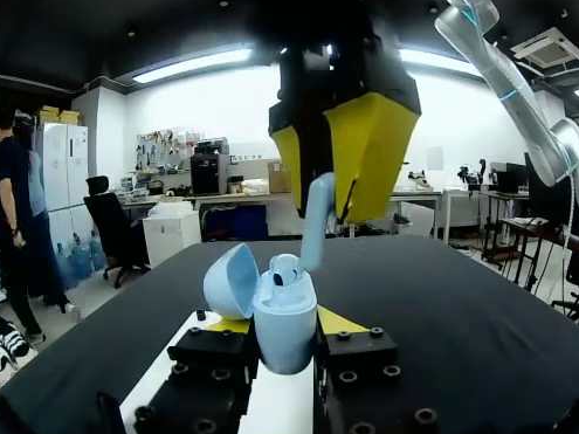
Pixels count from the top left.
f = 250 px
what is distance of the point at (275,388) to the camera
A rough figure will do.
It's about 17 centimeters away.
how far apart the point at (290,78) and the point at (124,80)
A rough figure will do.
It comes to 417 centimeters.
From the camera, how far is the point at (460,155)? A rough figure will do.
Looks like 277 centimeters.
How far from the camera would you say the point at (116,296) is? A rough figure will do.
I'd estimate 34 centimeters.
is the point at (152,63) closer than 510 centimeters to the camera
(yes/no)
yes
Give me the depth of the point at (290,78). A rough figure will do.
Approximately 9 centimeters.
